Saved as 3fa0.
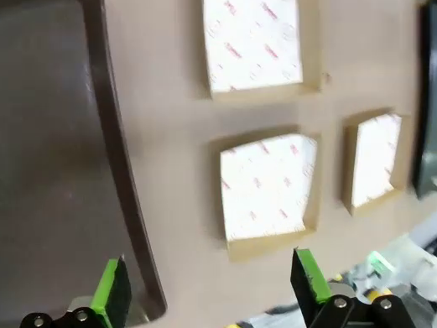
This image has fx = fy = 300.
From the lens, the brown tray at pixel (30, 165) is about 25cm away.
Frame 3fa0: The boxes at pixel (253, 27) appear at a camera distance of 30cm.
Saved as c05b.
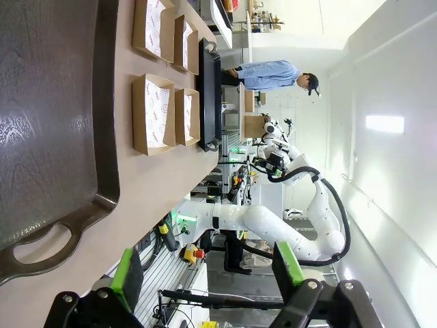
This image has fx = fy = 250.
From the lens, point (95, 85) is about 30cm away.
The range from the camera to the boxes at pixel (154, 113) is 50cm.
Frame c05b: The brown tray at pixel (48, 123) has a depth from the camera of 23cm.
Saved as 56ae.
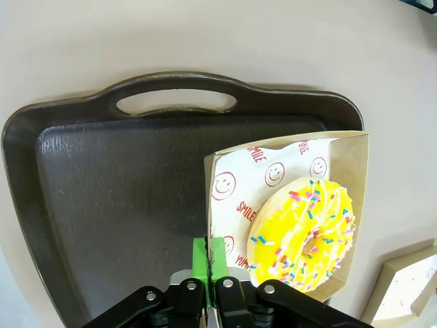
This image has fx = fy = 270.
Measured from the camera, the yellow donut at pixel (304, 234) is 16cm away.
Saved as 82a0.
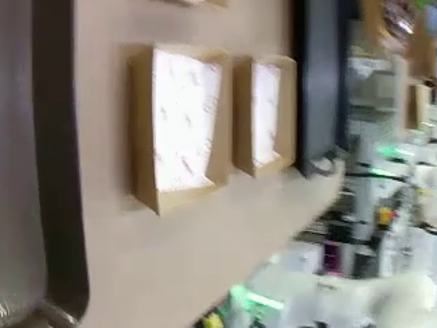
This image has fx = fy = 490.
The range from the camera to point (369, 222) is 248cm.
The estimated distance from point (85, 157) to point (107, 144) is 3cm.
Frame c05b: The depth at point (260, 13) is 413cm.
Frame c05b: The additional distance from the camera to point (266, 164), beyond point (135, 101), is 68cm.
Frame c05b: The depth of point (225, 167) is 262cm.
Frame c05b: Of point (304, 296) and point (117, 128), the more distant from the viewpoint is point (117, 128).
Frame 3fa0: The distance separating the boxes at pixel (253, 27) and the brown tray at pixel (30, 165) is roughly 26cm.
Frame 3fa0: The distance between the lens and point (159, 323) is 38cm.
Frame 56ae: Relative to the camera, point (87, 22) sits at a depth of 17cm.
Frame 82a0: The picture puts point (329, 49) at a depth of 87cm.
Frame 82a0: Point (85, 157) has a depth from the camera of 38cm.
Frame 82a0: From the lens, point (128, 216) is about 43cm away.
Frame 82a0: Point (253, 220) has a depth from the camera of 69cm.
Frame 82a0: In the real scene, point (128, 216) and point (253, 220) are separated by 29cm, point to point.
